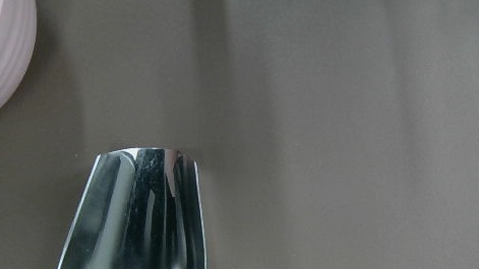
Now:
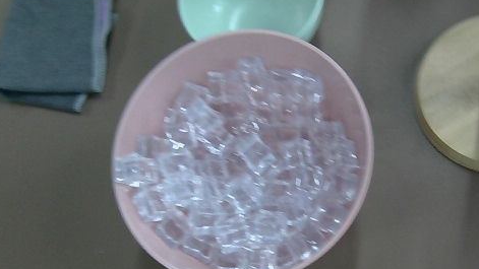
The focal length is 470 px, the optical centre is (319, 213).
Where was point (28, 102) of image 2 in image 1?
out of view
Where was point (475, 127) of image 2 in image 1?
out of view
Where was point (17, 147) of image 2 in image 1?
out of view
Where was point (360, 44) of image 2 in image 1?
out of view
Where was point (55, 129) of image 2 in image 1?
out of view
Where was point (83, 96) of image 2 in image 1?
out of view
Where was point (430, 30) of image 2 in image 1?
out of view
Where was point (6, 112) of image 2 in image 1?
out of view
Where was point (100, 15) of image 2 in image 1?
out of view
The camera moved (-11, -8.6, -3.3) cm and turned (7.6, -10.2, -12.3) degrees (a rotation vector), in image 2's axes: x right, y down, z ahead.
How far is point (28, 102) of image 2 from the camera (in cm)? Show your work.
Same point in image 1: out of view, so can't triangulate
Depth ≈ 48.9 cm
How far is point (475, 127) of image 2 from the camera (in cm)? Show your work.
Same point in image 1: out of view, so can't triangulate
Depth ≈ 41.8 cm
